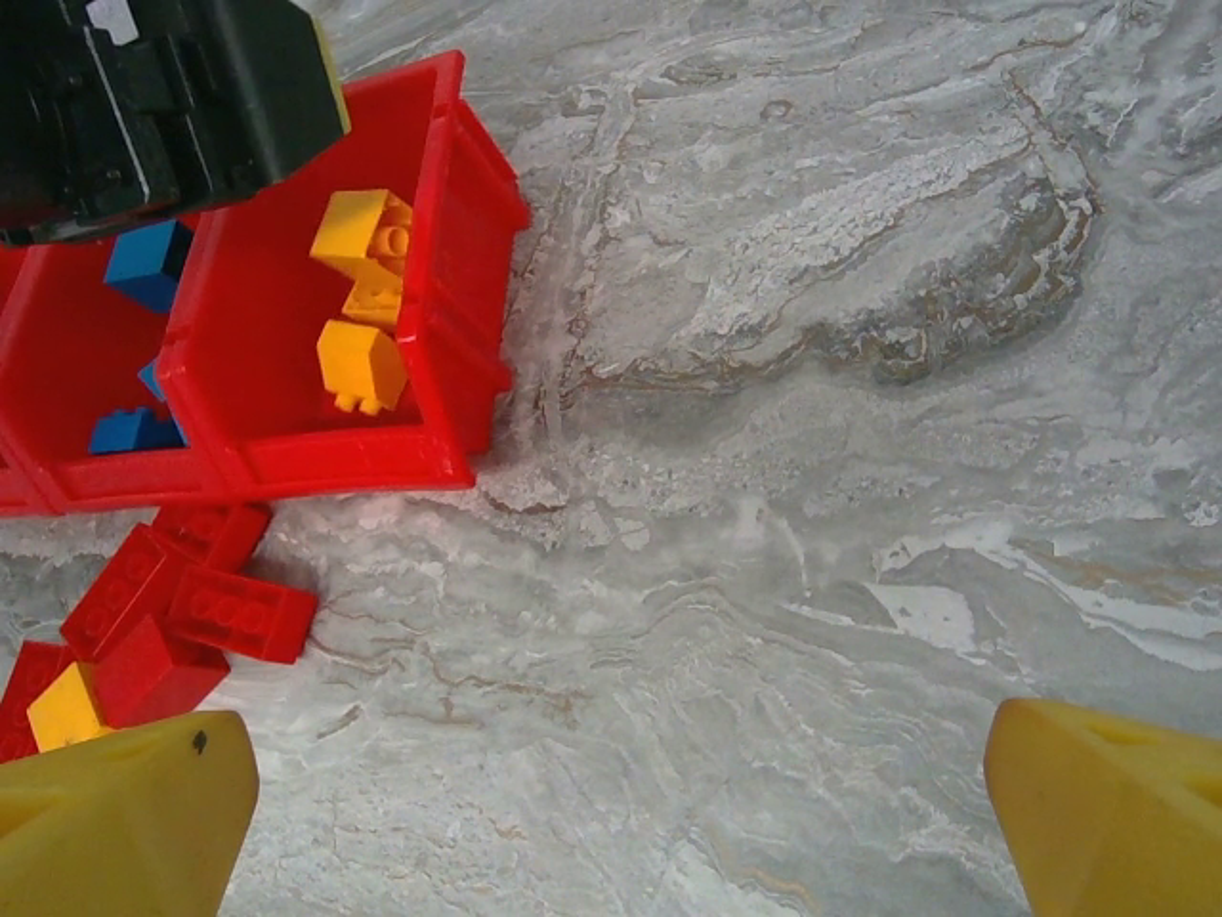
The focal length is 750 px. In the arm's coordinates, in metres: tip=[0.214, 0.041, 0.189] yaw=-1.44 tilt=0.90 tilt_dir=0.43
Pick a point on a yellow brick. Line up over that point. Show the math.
Yellow brick: at (65, 717)
Where the gripper would land: (808, 759)
Offset right in the image ≈ -0.314 m
Offset up in the image ≈ 0.024 m
Image right, in the arm's axes = (cos(yaw), sin(yaw)) = (cos(-1.44), sin(-1.44)) = (0.130, -0.991)
Image up, in the arm's axes = (-sin(yaw), cos(yaw)) = (0.991, 0.130)
Move = offset right × image right + offset up × image up = -0.314 × (0.130, -0.991) + 0.024 × (0.991, 0.130) = (-0.017, 0.314) m
Goal = tip + move = (0.214, 0.041) + (-0.017, 0.314) = (0.197, 0.355) m
Length of the move = √((-0.017)² + 0.314²) = 0.314 m
Already lined up (within 0.02 m)? 0.314 ≥ 0.02, so no
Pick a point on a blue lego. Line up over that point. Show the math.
Blue lego: at (149, 253)
Where the gripper would land: (808, 759)
Offset right in the image ≈ -0.280 m
Offset up in the image ≈ 0.236 m
Image right, in the arm's axes = (cos(yaw), sin(yaw)) = (cos(-1.44), sin(-1.44)) = (0.130, -0.991)
Image up, in the arm's axes = (-sin(yaw), cos(yaw)) = (0.991, 0.130)
Move = offset right × image right + offset up × image up = -0.280 × (0.130, -0.991) + 0.236 × (0.991, 0.130) = (0.197, 0.308) m
Goal = tip + move = (0.214, 0.041) + (0.197, 0.308) = (0.411, 0.349) m
Length of the move = √(0.197² + 0.308²) = 0.366 m
Already lined up (within 0.02 m)? 0.366 ≥ 0.02, so no
